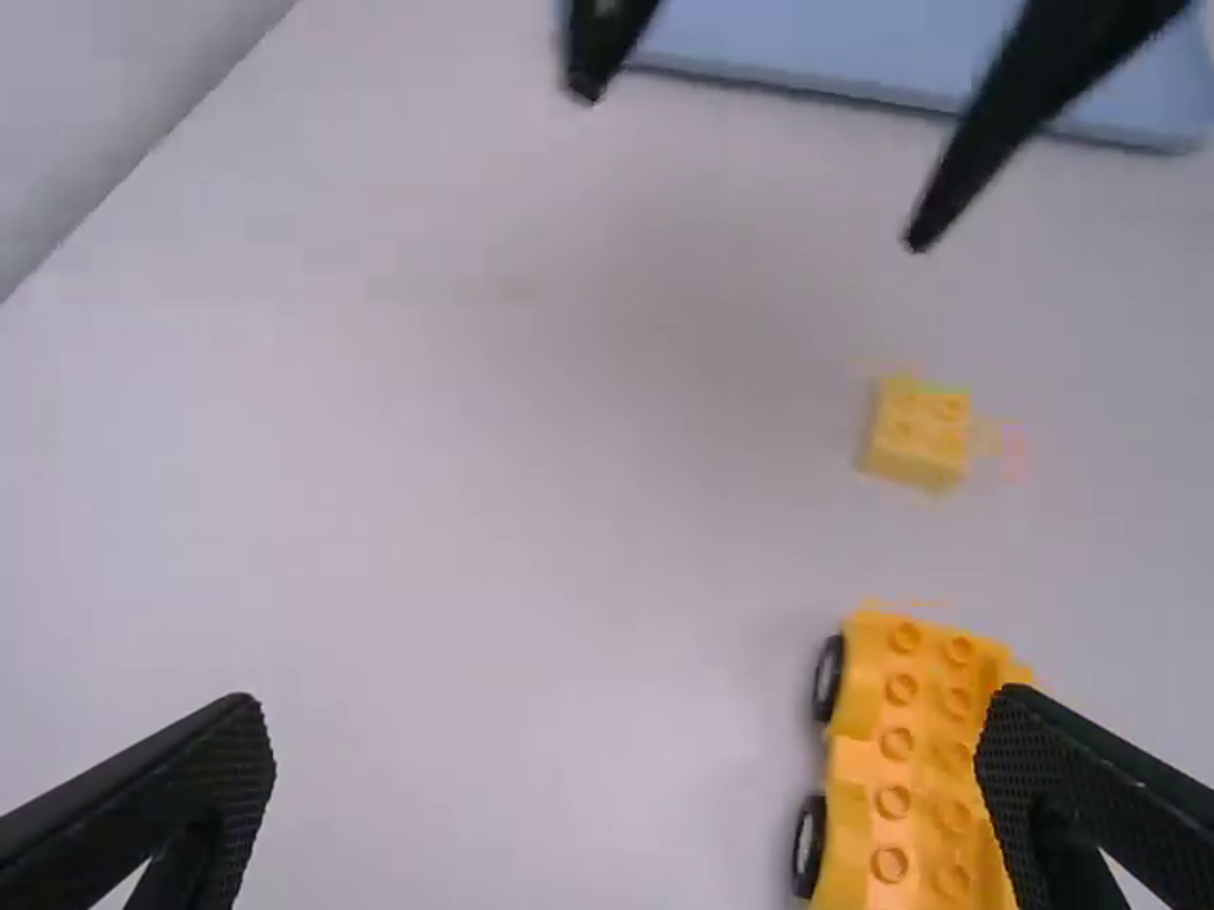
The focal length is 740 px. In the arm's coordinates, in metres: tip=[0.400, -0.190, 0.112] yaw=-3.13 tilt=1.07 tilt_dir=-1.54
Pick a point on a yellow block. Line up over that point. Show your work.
Yellow block: pixel (913, 844)
Spot straight below the gripper: (644, 868)
Gap right in the image ≈ 0.073 m
Gap up in the image ≈ 0.003 m
Image right, in the arm's axes = (cos(yaw), sin(yaw)) = (cos(-3.13), sin(-3.13)) = (-1.000, -0.012)
Image up, in the arm's axes = (-sin(yaw), cos(yaw)) = (0.012, -1.000)
Move = gap right × image right + gap up × image up = 0.073 × (-1.000, -0.012) + 0.003 × (0.012, -1.000) = (-0.073, -0.004) m
New position = tip + move = (0.400, -0.190) + (-0.073, -0.004) = (0.327, -0.194) m
Length of the move = √((-0.073)² + (-0.004)²) = 0.073 m
Already lined up (within 0.02 m)? 0.073 ≥ 0.02, so no
